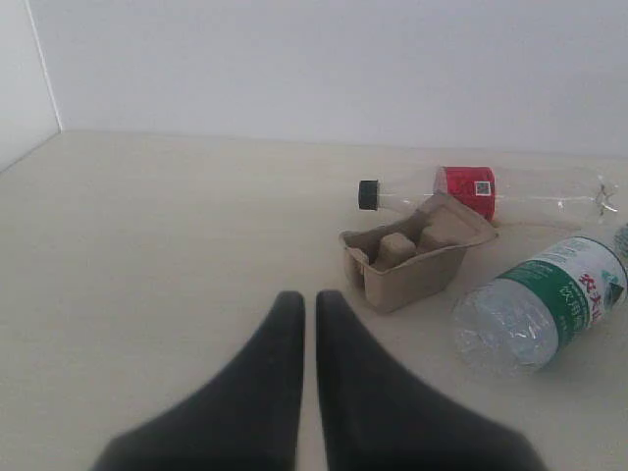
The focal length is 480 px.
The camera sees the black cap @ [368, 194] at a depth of 19.9 in.
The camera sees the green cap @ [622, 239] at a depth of 18.7 in.
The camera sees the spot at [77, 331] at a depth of 15.0 in.
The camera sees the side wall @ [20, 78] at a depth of 25.6 in.
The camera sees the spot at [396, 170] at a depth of 24.9 in.
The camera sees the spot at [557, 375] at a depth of 13.7 in.
